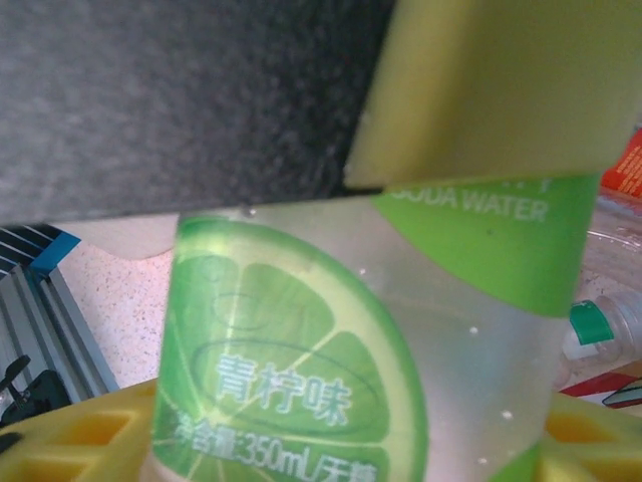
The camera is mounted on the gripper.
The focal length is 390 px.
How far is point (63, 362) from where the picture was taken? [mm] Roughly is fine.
438
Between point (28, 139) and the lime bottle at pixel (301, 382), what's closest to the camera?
point (28, 139)
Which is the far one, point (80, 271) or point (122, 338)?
point (80, 271)
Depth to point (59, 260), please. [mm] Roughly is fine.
542
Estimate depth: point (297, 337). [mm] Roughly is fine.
53
